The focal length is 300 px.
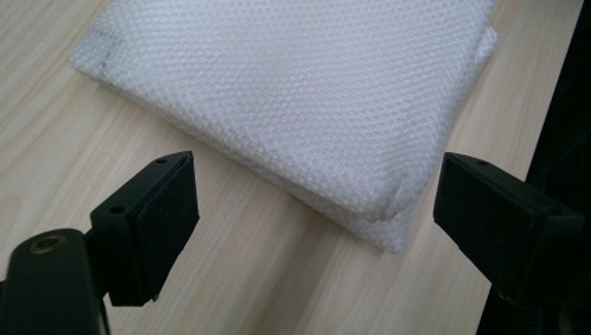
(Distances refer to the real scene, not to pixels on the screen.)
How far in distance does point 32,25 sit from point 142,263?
0.622 ft

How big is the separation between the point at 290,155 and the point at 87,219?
0.366 feet

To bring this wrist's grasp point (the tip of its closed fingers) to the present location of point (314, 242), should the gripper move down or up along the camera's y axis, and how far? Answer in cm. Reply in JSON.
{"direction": "down", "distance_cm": 3.7}

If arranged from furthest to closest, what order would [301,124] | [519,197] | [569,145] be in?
1. [569,145]
2. [301,124]
3. [519,197]

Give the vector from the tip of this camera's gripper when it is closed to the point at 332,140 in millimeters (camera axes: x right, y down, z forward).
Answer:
(6, -14, 19)

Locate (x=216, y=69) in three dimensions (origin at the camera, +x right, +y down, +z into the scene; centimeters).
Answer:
(-3.6, -4.5, 13.8)

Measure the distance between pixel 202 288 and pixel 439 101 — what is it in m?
0.146

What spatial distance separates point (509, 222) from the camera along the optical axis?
0.072m

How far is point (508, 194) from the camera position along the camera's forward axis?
73 millimetres

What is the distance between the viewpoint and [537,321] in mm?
156

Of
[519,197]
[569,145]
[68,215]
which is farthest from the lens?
[569,145]

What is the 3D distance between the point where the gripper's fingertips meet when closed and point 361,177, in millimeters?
22

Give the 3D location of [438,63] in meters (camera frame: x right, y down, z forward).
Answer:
(0.070, -0.051, 0.147)

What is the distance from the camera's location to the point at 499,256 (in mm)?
75

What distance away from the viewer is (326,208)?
0.152m

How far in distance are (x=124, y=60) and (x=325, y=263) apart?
0.456ft

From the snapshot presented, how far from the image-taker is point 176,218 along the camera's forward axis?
0.086m

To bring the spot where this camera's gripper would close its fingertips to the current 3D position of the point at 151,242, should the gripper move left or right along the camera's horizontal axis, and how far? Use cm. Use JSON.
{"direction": "left", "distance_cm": 4.5}

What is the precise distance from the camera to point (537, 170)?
0.590ft

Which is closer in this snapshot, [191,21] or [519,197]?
[519,197]

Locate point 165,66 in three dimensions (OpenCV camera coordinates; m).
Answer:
(-0.060, -0.046, 0.138)

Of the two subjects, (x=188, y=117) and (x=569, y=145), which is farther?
(x=569, y=145)

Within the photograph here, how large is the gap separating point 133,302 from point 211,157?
10.3 centimetres

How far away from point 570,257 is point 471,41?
0.416 ft

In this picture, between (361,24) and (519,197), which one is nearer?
(519,197)

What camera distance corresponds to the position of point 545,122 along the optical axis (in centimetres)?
18.7

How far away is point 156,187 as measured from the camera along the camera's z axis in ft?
0.257
